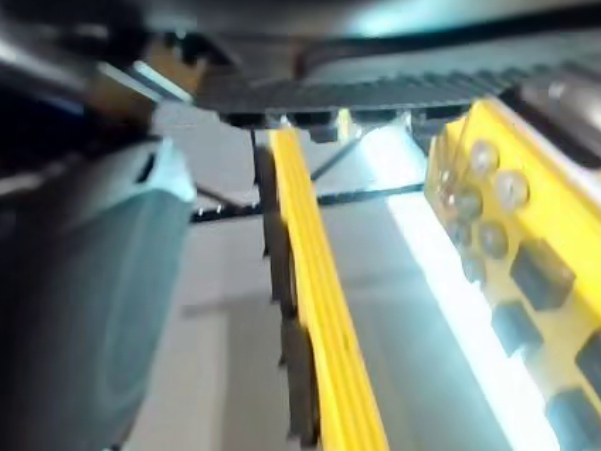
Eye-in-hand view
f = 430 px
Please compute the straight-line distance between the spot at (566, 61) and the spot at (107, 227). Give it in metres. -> About 0.074 m, straight-line.
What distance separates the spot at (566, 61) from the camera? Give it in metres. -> 0.065 m from the camera.
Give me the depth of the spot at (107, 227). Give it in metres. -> It's about 0.063 m away.
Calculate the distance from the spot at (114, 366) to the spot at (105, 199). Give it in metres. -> Around 0.034 m.
